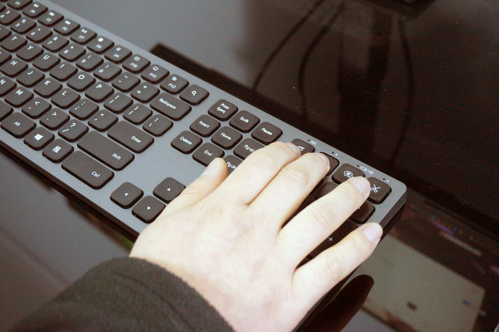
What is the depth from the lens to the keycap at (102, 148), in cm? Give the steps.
Edges: (82, 136), (127, 164)
True size parallel to the image plane ≈ 3.5 cm
Size in pixels = sqrt((127 - 82)^2 + (164 - 136)^2) = 53 px
Focal length ≈ 710 px
Distance = focal length * true size / size in pixels = 710 * 3.5 / 53 = 46.9 cm
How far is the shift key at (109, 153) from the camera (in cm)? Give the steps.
Edges: (82, 136), (127, 164)
True size parallel to the image plane ≈ 3.5 cm
Size in pixels = sqrt((127 - 82)^2 + (164 - 136)^2) = 53 px
Distance = focal length * true size / size in pixels = 710 * 3.5 / 53 = 46.9 cm
